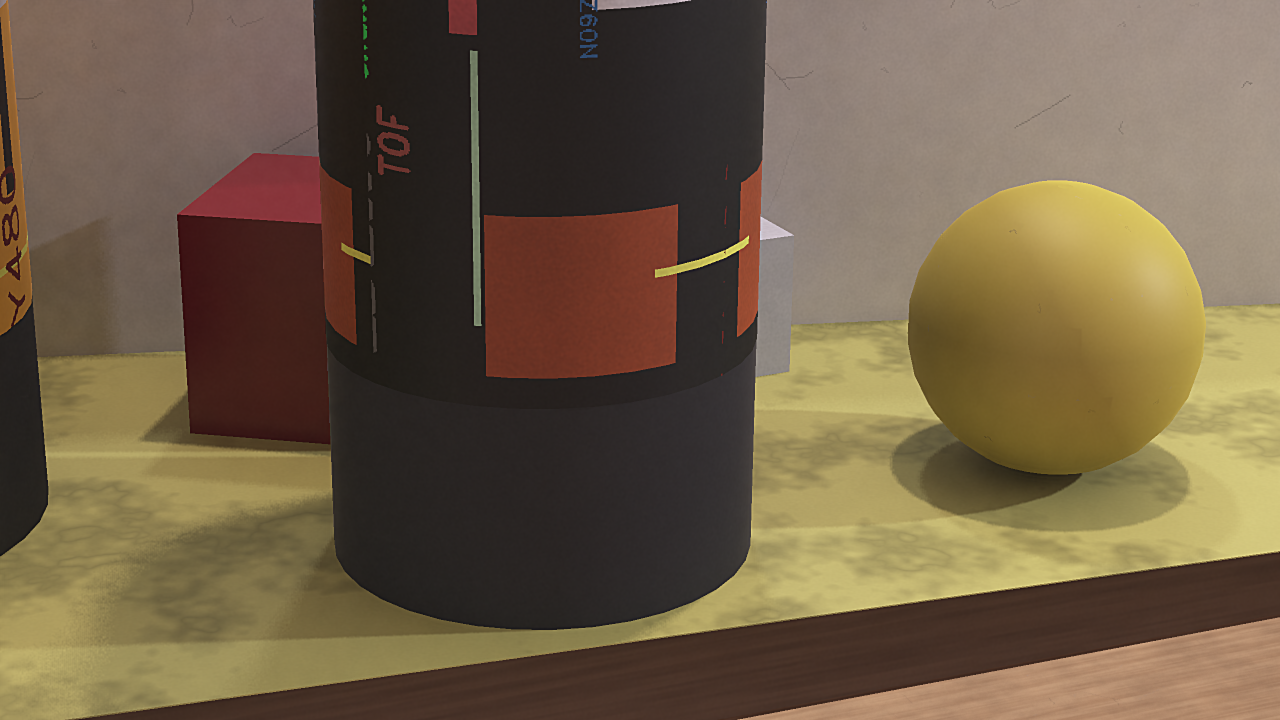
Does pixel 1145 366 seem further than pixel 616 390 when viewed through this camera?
Yes

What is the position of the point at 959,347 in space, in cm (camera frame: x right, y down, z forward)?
(5.9, -0.2, 43.9)

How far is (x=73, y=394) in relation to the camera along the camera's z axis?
49.7 centimetres

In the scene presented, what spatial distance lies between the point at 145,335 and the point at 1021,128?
20.1 centimetres

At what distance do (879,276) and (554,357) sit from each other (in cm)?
17.7

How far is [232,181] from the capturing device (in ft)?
1.585

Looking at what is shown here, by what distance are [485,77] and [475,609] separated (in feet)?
0.301

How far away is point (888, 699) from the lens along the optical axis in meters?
1.956

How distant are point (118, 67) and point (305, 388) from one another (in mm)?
85

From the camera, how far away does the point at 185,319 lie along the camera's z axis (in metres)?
0.469

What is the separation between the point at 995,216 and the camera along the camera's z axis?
0.443 meters

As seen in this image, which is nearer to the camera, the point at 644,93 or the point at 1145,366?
the point at 644,93

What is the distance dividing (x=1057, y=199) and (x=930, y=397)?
0.045 meters

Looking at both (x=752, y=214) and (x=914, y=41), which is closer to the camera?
(x=752, y=214)

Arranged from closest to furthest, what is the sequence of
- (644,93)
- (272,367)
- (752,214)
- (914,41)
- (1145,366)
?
1. (644,93)
2. (752,214)
3. (1145,366)
4. (272,367)
5. (914,41)

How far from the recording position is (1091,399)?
17.02 inches

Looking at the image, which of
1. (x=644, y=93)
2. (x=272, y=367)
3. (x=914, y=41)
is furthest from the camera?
(x=914, y=41)

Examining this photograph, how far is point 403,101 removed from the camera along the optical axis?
14.63 inches

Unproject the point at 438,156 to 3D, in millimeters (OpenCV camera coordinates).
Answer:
(-32, -32, 372)

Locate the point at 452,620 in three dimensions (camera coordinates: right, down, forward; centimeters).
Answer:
(-3.2, 4.4, 40.0)

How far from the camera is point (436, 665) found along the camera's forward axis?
1.264 feet

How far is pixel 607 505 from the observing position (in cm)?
39.2

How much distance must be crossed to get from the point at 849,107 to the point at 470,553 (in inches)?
6.94
